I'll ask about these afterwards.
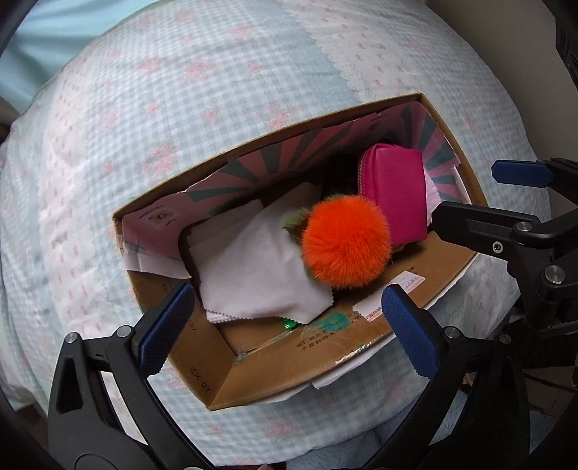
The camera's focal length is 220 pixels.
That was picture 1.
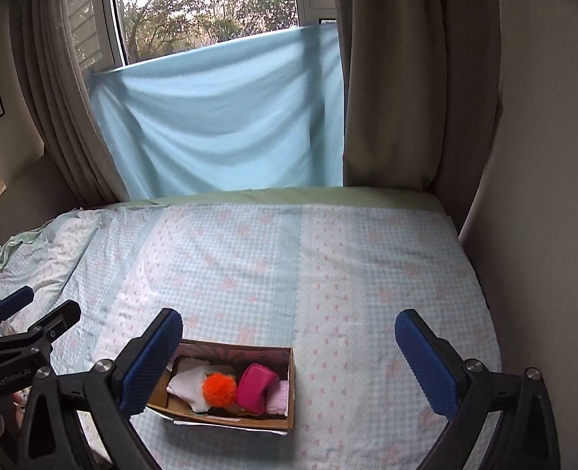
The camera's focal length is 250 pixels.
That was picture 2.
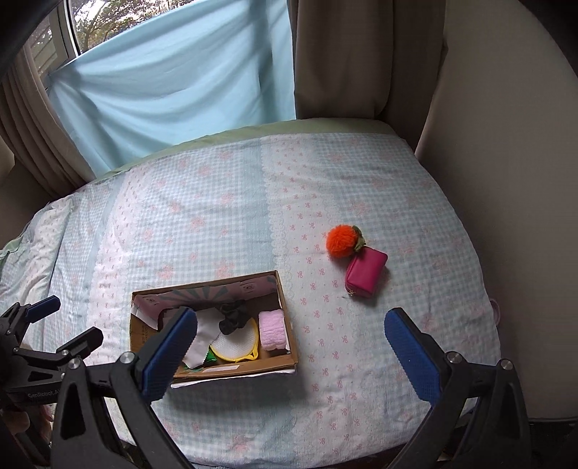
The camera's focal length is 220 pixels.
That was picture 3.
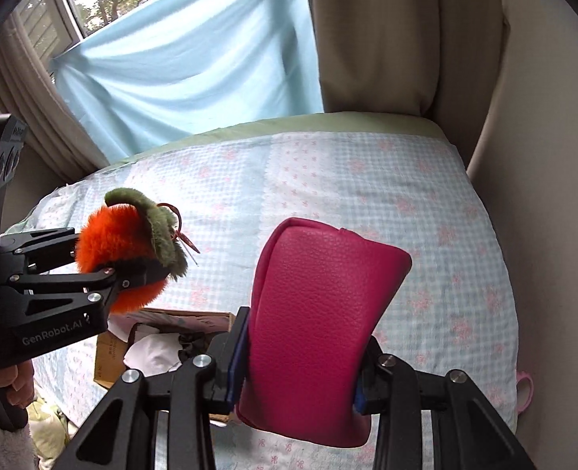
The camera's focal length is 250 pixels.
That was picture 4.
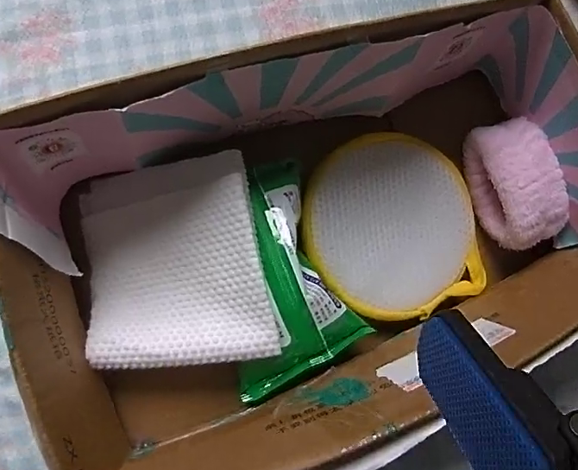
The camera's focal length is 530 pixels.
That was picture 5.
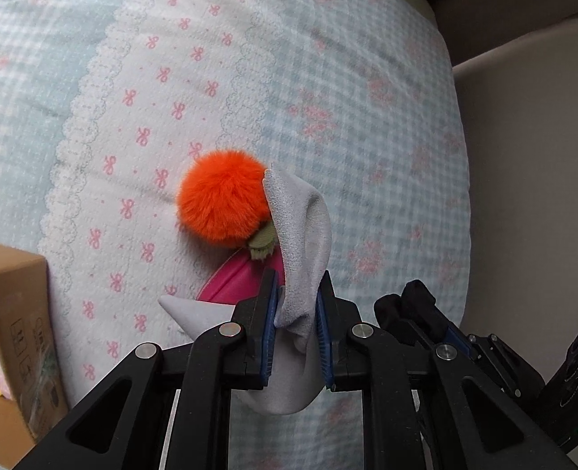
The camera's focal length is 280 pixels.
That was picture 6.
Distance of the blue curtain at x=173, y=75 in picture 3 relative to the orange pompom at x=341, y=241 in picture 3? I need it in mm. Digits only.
995

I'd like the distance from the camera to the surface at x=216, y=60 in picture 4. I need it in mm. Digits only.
758

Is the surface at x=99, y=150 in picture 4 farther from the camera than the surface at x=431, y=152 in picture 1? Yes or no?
Yes.

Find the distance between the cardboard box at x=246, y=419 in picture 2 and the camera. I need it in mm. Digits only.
397

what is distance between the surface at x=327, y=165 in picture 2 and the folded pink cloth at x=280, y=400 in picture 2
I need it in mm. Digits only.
1006

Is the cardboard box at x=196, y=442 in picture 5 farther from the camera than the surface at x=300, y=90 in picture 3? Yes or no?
No.

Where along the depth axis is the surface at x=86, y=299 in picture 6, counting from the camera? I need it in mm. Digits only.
180

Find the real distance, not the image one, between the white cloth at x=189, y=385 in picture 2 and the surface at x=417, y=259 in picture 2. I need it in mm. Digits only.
697

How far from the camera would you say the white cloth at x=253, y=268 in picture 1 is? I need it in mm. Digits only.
199

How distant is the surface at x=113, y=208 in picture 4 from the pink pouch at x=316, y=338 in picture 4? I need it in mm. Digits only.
141

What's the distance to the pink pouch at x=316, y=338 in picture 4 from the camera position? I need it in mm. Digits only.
78

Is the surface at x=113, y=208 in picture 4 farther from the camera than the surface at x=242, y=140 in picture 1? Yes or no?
No.

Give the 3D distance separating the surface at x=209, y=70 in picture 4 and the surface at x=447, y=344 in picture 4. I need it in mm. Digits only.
1150

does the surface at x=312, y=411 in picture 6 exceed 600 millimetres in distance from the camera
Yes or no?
No.

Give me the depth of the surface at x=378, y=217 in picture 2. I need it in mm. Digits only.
818

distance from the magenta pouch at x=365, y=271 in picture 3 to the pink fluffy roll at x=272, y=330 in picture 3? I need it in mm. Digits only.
217

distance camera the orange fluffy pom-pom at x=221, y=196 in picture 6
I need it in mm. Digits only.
176

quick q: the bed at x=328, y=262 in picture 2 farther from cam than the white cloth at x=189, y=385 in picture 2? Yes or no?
Yes.

